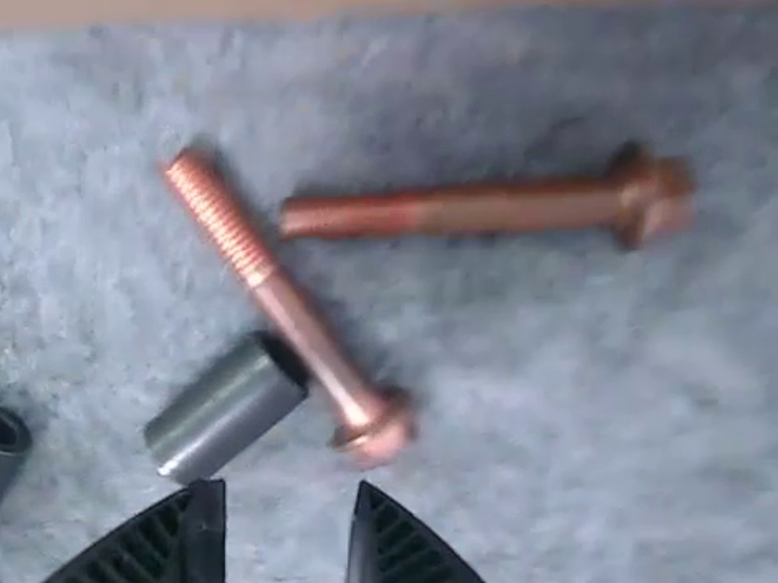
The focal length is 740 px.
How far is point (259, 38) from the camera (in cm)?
14.5
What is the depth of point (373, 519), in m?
0.122
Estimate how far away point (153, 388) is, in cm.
16.8
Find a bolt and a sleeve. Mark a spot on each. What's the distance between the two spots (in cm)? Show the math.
Bolt: at (285, 308), depth ≈ 15.1 cm
Sleeve: at (229, 409), depth ≈ 15.3 cm
Offset across the image ≈ 2.4 cm
Depth offset = 15.3 - 15.1 = 0.2 cm
Total distance = sqrt(offset across the image^2 + depth offset^2) = sqrt(2.4^2 + 0.2^2) = 2.4 cm
